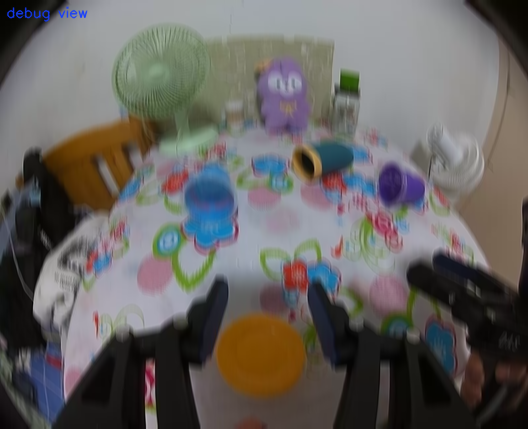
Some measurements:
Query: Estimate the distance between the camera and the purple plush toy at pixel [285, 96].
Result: 43.9 centimetres
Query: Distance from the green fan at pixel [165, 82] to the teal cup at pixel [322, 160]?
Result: 33.9 centimetres
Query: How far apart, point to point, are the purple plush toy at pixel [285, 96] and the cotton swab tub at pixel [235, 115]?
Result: 15.4 centimetres
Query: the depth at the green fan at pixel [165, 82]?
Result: 28.3 centimetres
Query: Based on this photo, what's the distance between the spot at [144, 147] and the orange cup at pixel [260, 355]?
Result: 66.5 centimetres
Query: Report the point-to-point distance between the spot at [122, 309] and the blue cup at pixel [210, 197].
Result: 21.2 centimetres
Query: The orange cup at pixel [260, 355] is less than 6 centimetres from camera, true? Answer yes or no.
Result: no
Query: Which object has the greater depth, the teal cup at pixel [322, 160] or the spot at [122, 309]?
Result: the teal cup at pixel [322, 160]
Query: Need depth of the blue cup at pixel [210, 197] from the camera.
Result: 31.1 centimetres
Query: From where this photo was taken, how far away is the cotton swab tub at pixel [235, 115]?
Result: 50.8 centimetres
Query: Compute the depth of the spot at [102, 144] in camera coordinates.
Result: 47.9 centimetres
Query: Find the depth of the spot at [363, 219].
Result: 27.9 centimetres
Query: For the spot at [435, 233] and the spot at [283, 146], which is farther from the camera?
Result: the spot at [283, 146]
